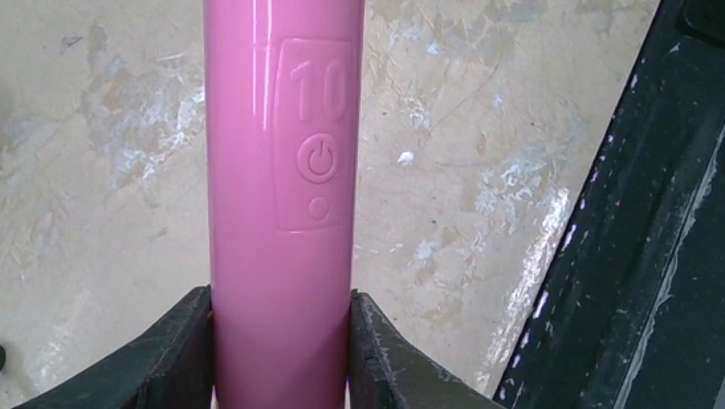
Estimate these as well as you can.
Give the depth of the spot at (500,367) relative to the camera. 34.7 cm
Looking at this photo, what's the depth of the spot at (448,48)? 38.3 cm
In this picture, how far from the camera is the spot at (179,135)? 36.1 cm
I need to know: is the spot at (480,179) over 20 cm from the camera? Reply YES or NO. YES
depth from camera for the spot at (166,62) 37.0 cm
